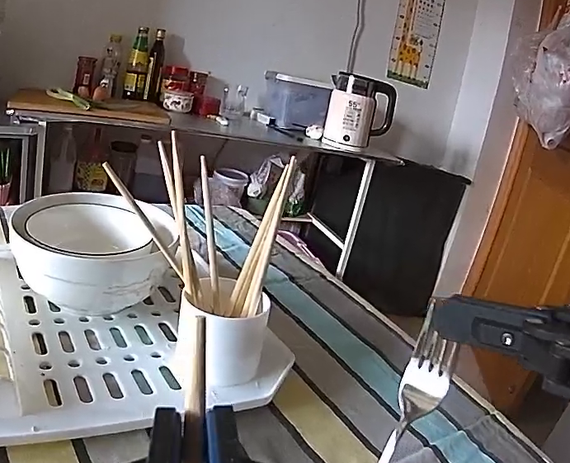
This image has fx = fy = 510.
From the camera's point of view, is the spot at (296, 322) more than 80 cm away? no
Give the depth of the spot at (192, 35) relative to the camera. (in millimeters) 1672 mm
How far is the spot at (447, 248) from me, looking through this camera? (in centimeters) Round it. 224 cm
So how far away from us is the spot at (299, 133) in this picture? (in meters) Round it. 1.66 m
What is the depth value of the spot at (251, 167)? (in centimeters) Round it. 195 cm
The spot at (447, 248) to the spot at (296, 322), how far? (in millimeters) 1873 mm
